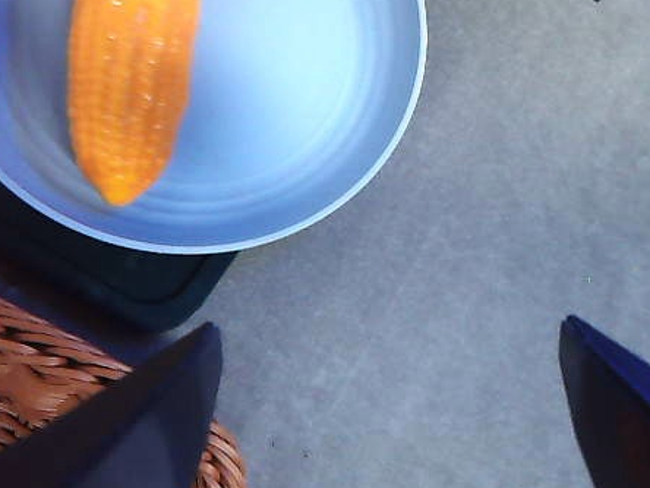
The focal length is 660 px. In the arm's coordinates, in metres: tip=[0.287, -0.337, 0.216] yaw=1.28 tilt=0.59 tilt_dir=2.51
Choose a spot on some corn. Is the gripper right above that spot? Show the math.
Corn: pixel (136, 12)
Where the gripper would land: (306, 322)
Gap right in the image ≈ -0.075 m
Gap up in the image ≈ 0.124 m
Image right, in the arm's axes = (cos(yaw), sin(yaw)) = (cos(1.28), sin(1.28)) = (0.287, 0.958)
Image up, in the arm's axes = (-sin(yaw), cos(yaw)) = (-0.958, 0.287)
Move = gap right × image right + gap up × image up = -0.075 × (0.287, 0.958) + 0.124 × (-0.958, 0.287) = (-0.140, -0.036) m
New position = tip + move = (0.287, -0.337) + (-0.140, -0.036) = (0.147, -0.373) m
Distance to move = √((-0.140)² + (-0.036)²) = 0.145 m
Lined up (within 0.02 m)? 0.145 ≥ 0.02, so no
